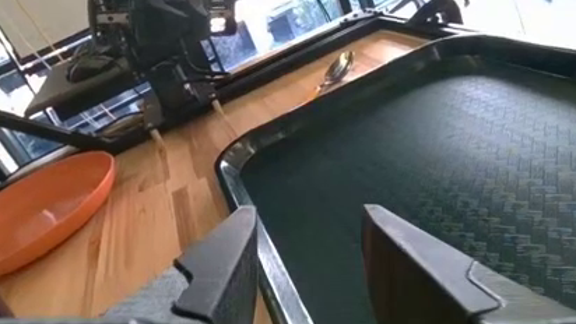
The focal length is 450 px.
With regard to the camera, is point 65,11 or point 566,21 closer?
point 566,21

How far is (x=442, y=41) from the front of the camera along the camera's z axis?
0.566 meters

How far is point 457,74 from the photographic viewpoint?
0.523 meters

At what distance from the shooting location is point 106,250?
1.555ft

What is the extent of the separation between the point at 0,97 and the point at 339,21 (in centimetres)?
324.3

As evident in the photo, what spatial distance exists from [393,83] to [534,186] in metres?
0.261

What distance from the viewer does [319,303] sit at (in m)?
0.311

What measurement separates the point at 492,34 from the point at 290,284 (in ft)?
1.259

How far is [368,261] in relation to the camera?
0.322 ft

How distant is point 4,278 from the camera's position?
50.0cm

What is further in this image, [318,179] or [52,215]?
[52,215]

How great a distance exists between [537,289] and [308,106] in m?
0.341

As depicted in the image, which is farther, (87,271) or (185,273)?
(87,271)

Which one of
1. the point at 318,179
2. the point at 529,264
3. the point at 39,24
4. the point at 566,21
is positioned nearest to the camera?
the point at 529,264

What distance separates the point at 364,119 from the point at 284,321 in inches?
11.35

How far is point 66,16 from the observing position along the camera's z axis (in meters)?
3.050

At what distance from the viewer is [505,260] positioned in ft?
0.944

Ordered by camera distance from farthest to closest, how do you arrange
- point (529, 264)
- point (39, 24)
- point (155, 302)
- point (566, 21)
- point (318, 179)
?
point (39, 24) > point (566, 21) > point (318, 179) > point (529, 264) > point (155, 302)

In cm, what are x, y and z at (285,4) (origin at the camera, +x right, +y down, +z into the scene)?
(-1.8, -112.9, 320.8)

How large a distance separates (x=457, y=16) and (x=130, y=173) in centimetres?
53.1

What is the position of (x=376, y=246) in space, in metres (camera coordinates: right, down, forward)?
(0.018, 0.017, 0.094)

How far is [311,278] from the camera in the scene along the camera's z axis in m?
0.334

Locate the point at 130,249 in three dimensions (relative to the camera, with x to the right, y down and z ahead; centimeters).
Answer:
(-16.1, 8.9, 46.0)
